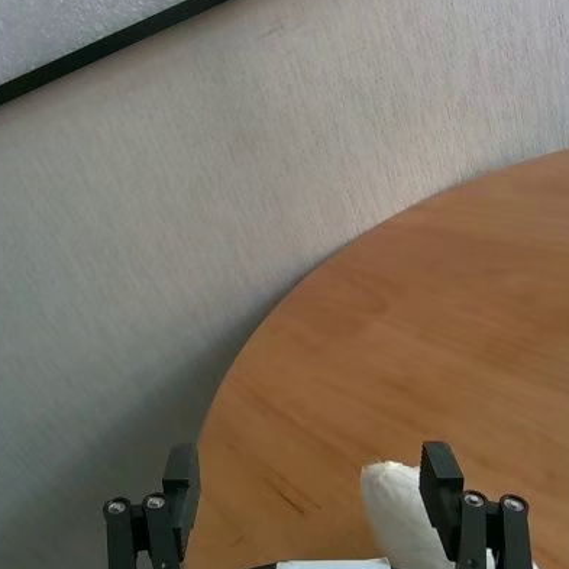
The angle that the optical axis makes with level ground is 28°.
